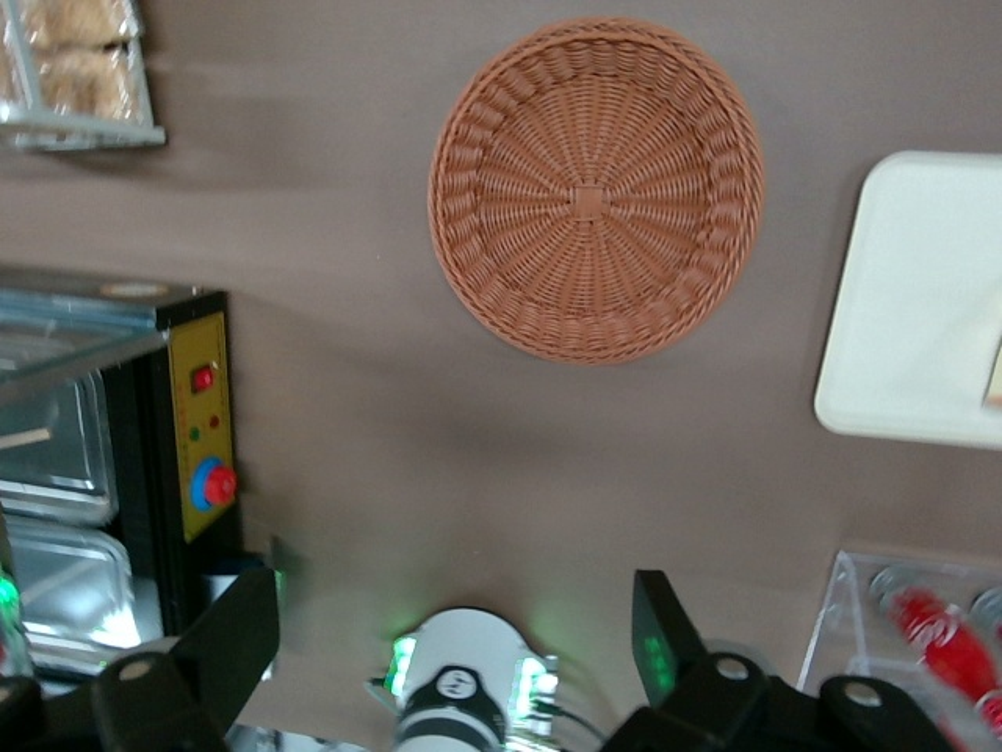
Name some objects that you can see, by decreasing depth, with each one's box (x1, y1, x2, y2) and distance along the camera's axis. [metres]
clear plastic bin: [798, 551, 1002, 752]; 0.686 m
black yellow toaster oven: [0, 266, 241, 677]; 0.600 m
white plastic cutting board: [814, 152, 1002, 448]; 0.585 m
clear plastic bin: [0, 0, 166, 150]; 0.571 m
packaged bread: [36, 49, 139, 121]; 0.570 m
round wicker basket: [429, 19, 762, 363]; 0.568 m
red soda bottle: [870, 569, 1002, 739]; 0.555 m

